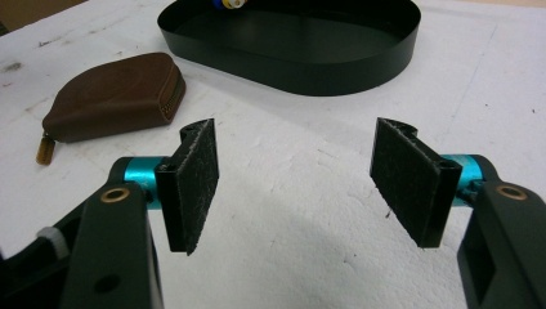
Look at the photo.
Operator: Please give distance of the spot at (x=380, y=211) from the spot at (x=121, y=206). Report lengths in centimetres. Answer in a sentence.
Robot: My estimate is 12.7 cm.
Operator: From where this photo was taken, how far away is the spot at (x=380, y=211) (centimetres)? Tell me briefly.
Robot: Roughly 15.0 cm from the viewpoint.
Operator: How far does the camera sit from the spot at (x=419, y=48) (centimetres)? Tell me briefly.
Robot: 25.2 cm.
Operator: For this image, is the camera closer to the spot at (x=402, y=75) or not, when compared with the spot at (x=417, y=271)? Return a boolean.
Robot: False
